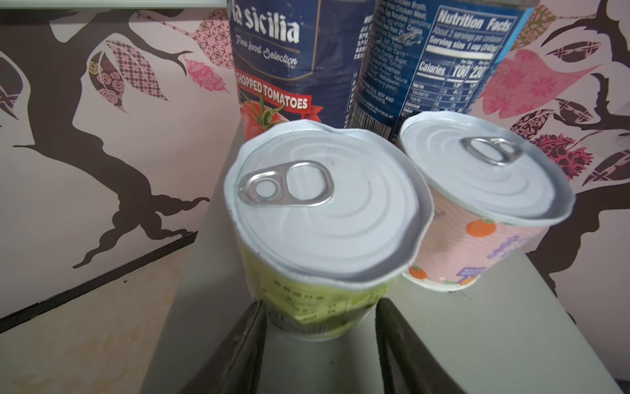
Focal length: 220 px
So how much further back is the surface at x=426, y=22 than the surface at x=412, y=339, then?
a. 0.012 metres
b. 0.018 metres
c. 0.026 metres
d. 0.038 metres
d
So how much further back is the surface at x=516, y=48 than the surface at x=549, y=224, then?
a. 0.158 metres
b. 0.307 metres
b
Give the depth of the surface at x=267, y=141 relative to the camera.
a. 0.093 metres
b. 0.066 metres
a
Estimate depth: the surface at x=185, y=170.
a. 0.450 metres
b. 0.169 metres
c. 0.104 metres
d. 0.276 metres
a
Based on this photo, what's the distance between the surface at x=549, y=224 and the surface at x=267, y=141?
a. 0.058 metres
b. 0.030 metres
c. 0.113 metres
c
